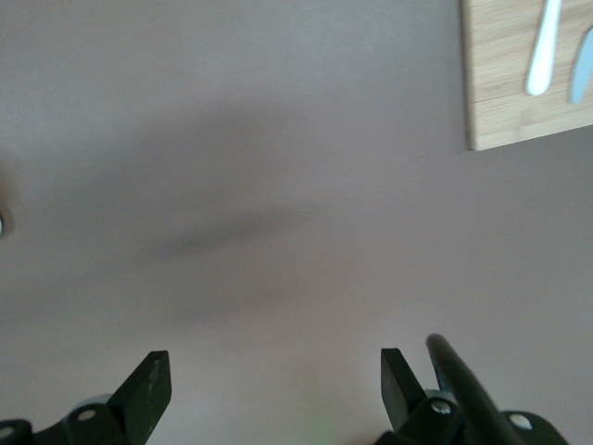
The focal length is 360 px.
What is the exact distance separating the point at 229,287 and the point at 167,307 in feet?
0.30

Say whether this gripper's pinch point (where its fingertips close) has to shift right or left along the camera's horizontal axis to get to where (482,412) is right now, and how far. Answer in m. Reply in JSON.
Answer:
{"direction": "right", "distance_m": 0.062}

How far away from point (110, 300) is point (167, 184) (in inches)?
7.38

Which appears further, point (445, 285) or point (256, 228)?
point (445, 285)

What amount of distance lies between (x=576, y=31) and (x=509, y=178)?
0.16 metres

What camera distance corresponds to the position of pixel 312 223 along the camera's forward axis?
1.473 ft

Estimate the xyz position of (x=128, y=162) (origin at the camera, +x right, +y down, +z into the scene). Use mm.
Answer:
(-196, -70, 410)

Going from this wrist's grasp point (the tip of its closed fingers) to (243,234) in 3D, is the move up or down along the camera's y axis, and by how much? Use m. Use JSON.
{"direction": "up", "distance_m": 0.047}

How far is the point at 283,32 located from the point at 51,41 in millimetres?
236

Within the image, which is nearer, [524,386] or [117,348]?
[117,348]

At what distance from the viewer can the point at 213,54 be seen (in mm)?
372

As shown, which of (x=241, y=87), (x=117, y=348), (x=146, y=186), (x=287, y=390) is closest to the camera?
(x=241, y=87)

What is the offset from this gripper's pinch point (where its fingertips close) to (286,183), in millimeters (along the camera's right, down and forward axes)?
(-3, -108, 264)

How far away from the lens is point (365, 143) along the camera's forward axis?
1.358 ft

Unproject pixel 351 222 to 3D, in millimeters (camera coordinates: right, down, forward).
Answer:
(67, -2, 451)

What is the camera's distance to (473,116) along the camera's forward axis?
0.40 m

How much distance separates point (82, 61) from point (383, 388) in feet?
1.36

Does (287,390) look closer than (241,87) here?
No

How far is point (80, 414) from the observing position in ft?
0.34

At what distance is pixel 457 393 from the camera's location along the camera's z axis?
110 mm

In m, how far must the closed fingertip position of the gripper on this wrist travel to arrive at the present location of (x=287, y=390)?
0.44

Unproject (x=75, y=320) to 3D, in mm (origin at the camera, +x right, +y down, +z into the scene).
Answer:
(-306, 132, 487)

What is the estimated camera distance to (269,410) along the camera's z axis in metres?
0.57

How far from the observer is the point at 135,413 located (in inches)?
4.67

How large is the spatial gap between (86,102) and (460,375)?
0.43 meters

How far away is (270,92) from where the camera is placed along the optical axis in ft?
1.27

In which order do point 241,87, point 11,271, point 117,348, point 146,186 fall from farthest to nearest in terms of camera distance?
point 117,348 > point 11,271 > point 146,186 > point 241,87
